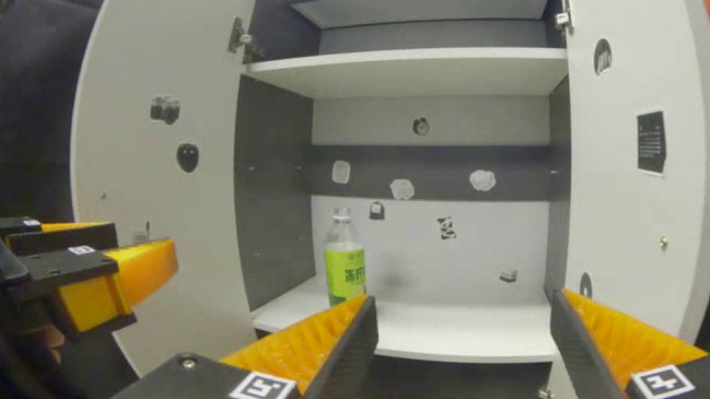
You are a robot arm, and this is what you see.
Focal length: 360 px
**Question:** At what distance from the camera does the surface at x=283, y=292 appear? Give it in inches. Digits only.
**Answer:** 26.5

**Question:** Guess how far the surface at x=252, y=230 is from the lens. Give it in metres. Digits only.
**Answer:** 0.567

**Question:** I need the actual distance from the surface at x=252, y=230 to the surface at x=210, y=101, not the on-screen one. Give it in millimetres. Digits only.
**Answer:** 242

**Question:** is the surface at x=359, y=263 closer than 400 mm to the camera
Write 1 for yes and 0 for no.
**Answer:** 0

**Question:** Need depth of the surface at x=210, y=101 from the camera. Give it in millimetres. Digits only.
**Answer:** 429

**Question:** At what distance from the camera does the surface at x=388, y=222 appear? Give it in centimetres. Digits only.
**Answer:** 72.8

